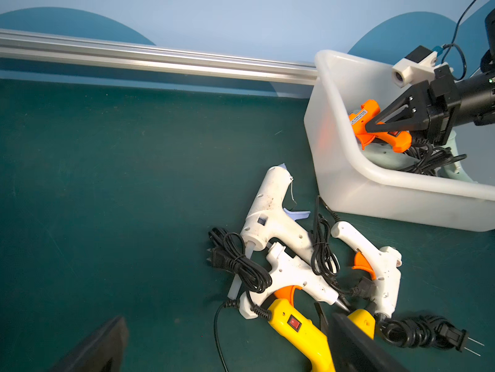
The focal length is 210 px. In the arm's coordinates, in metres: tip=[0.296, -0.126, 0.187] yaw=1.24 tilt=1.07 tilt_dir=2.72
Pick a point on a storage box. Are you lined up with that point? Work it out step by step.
Storage box: at (417, 185)
Spot straight below the gripper: (204, 333)
Gap right in the picture ≈ 0.240 m
Gap up in the picture ≈ 0.138 m
Picture right, in the arm's axes = (cos(yaw), sin(yaw)) = (cos(1.24), sin(1.24)) = (0.325, 0.946)
Picture up, in the arm's axes = (-sin(yaw), cos(yaw)) = (-0.946, 0.325)
Move = gap right × picture right + gap up × picture up = 0.240 × (0.325, 0.946) + 0.138 × (-0.946, 0.325) = (-0.053, 0.272) m
Target = tip + move = (0.296, -0.126) + (-0.053, 0.272) = (0.243, 0.146) m
Length of the move = √((-0.053)² + 0.272²) = 0.277 m
Lined up (within 0.02 m)? 0.277 ≥ 0.02, so no
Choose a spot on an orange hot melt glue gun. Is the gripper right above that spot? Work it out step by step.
Orange hot melt glue gun: at (364, 121)
Spot straight below the gripper: (204, 333)
Gap right in the picture ≈ 0.249 m
Gap up in the picture ≈ 0.288 m
Picture right, in the arm's axes = (cos(yaw), sin(yaw)) = (cos(1.24), sin(1.24)) = (0.325, 0.946)
Picture up, in the arm's axes = (-sin(yaw), cos(yaw)) = (-0.946, 0.325)
Move = gap right × picture right + gap up × picture up = 0.249 × (0.325, 0.946) + 0.288 × (-0.946, 0.325) = (-0.192, 0.329) m
Target = tip + move = (0.296, -0.126) + (-0.192, 0.329) = (0.104, 0.203) m
Length of the move = √((-0.192)² + 0.329²) = 0.381 m
Lined up (within 0.02 m)? 0.381 ≥ 0.02, so no
